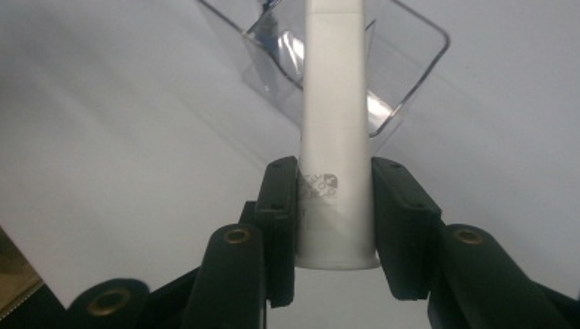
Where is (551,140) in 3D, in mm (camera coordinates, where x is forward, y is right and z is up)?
(231, 194, 18)

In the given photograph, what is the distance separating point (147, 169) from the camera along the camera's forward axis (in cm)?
26.2

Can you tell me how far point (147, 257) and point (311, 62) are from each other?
8.57 inches

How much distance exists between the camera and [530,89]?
0.241 m

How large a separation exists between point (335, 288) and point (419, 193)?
17.3cm

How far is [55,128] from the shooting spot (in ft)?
0.916

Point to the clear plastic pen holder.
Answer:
(398, 45)

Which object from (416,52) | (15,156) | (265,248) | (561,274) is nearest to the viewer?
(265,248)

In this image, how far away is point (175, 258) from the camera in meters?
0.243

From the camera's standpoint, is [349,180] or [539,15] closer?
[349,180]

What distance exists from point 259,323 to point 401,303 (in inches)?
7.99

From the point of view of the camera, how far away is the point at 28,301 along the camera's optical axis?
0.251m

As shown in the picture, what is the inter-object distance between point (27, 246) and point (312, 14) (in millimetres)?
291

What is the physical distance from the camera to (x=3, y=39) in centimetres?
30.5

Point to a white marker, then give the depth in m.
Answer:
(335, 97), 0.086 m

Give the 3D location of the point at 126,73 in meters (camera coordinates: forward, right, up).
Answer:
(0.284, -0.143, 0.080)

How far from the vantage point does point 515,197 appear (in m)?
0.225

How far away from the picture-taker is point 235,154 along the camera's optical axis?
25.7 centimetres

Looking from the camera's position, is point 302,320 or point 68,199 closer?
point 302,320
